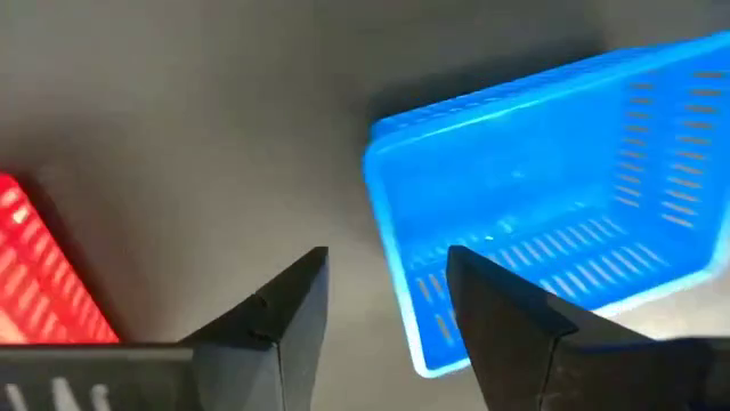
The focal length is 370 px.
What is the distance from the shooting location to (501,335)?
0.249ft

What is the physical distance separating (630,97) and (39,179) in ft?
0.858

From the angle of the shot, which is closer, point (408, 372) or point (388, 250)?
point (388, 250)

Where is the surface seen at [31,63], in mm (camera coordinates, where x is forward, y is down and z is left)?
(129, -49, 115)

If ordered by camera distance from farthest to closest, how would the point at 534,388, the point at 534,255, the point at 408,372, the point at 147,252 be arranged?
the point at 408,372, the point at 534,255, the point at 147,252, the point at 534,388

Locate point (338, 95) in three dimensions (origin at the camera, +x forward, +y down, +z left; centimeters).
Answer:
(15.8, -4.7, 1.1)

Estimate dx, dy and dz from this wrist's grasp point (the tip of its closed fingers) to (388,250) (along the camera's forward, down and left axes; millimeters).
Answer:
(7, -5, 3)

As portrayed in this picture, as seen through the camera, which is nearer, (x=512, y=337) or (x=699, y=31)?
(x=512, y=337)

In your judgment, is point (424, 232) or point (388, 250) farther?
point (424, 232)

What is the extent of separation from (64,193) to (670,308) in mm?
390

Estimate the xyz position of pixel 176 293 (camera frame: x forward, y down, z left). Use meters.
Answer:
(0.179, 0.043, 0.090)

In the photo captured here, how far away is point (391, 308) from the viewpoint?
21.7cm

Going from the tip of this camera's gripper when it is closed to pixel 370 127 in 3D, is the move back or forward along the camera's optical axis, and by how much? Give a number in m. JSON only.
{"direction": "forward", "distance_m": 0.058}

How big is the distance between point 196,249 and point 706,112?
0.749ft

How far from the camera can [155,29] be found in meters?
0.133

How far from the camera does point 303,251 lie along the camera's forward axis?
0.187 m

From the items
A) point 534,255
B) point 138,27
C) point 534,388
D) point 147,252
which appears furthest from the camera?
point 534,255

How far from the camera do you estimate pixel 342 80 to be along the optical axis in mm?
156

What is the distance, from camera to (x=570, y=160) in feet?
0.649

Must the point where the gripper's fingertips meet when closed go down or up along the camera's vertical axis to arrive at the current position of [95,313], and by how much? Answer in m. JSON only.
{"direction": "down", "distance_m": 0.030}

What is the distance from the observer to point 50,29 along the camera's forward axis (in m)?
0.126

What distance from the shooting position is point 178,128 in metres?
0.149

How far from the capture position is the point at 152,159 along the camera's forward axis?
0.496 feet

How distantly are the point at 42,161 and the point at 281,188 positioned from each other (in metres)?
0.091

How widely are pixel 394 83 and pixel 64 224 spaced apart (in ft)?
0.493

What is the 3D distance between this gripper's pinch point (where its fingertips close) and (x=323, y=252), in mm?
24

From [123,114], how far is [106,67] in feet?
0.056
